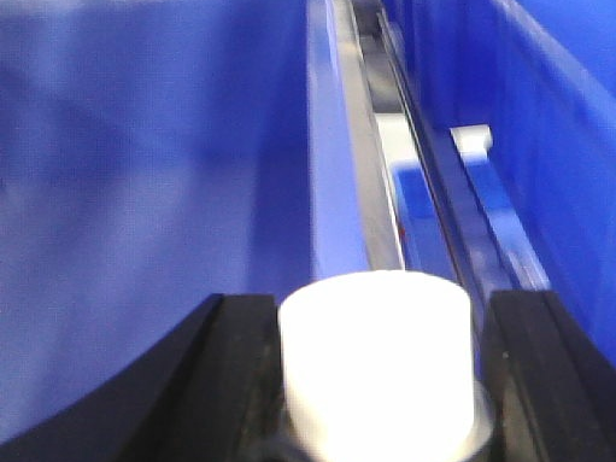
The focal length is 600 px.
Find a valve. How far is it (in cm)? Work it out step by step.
Location: (376, 362)
Edges: (284, 382), (473, 367)
Span in the image = √((473 - 284)² + (382 - 367)²) = 190 px
Real span ≈ 3.0 cm
Distance from the camera = focal length · real span / span in the image = 600 · 3.0 / 190 = 9.5 cm
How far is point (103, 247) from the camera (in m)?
0.49
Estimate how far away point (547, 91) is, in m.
0.41
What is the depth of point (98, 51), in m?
0.52
